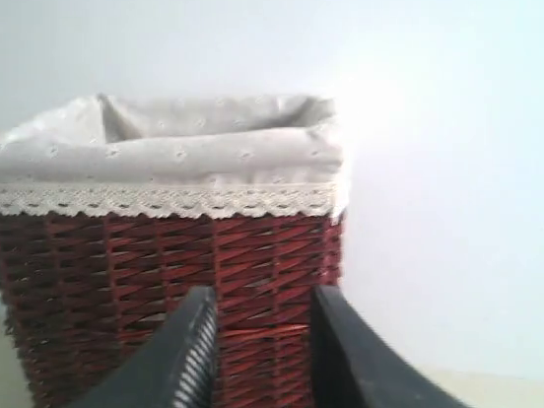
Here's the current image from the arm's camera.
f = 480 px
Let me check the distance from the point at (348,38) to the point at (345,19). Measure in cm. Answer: 2.0 cm
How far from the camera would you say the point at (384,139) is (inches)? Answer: 21.3 in
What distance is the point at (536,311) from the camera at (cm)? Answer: 59.1 cm
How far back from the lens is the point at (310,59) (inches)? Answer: 20.1 in
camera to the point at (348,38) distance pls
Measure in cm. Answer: 49.9 cm
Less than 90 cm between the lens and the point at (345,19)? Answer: Yes
